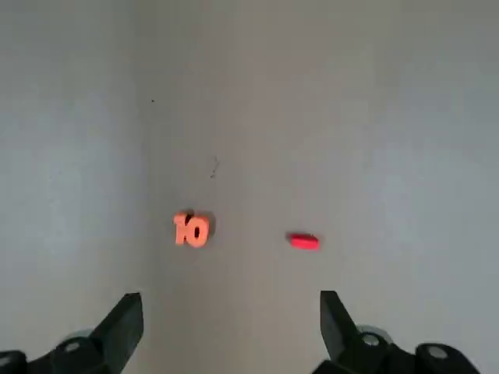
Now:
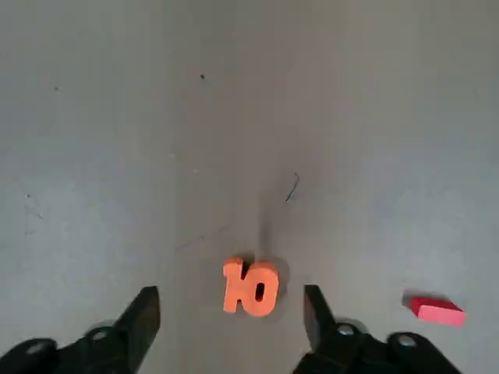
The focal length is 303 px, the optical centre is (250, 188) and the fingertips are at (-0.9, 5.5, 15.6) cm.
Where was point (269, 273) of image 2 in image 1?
[201, 221]
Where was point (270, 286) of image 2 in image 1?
[202, 229]
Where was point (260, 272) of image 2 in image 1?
[196, 221]
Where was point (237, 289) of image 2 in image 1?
[183, 231]
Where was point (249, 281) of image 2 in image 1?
[190, 226]
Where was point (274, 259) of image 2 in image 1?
[205, 212]
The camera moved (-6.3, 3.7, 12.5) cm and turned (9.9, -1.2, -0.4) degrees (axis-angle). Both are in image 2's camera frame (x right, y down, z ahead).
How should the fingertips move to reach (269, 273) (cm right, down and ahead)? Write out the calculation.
Match in image 1: (201, 221)
Lens distortion: small
Corrected for the turn = (201, 221) rotated by (-9.9, 1.2, 0.4) degrees = (206, 275)
Shift in x = 206 − 269 = -63 px
Pixels from centre = 206 − 250 = -44 px
Depth = (focal length × move right − pixels from centre × move ahead) ÷ shift = (303 × (-6.3) − (-44) × 12.5) ÷ (-63) = (-1908.9 − (-550)) ÷ (-63) = -1358.9 ÷ (-63) = 21.6 cm
Right of the camera = (x − centre x) × depth ÷ focal length = (269 − 250) × 21.6 ÷ 303 = 1.4 cm
Down from the camera = (y − centre y) × depth ÷ focal length = (273 − 188) × 21.6 ÷ 303 = 6.1 cm
From the fingertips = (right, down, depth) − fingertips = (1.4, 6.1, 21.6) − (-0.9, 5.5, 15.6) = (2.3, 0.6, 6.0) cm
Is that point where the fingertips would close? no
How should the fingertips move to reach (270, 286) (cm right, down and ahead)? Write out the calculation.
Match in image 1: (202, 229)
Lens distortion: small
Corrected for the turn = (202, 229) rotated by (-9.9, 1.2, 0.4) degrees = (206, 284)
Shift in x = 206 − 270 = -64 px
Pixels from centre = 206 − 250 = -44 px
Depth = (focal length × move right − pixels from centre × move ahead) ÷ shift = (303 × (-6.3) − (-44) × 12.5) ÷ (-64) = (-1908.9 − (-550)) ÷ (-64) = -1358.9 ÷ (-64) = 21.2 cm
Right of the camera = (x − centre x) × depth ÷ focal length = (270 − 250) × 21.2 ÷ 303 = 1.4 cm
Down from the camera = (y − centre y) × depth ÷ focal length = (286 − 188) × 21.2 ÷ 303 = 6.9 cm
From the fingertips = (right, down, depth) − fingertips = (1.4, 6.9, 21.2) − (-0.9, 5.5, 15.6) = (2.3, 1.4, 5.6) cm
Is that point where the fingertips would close? no
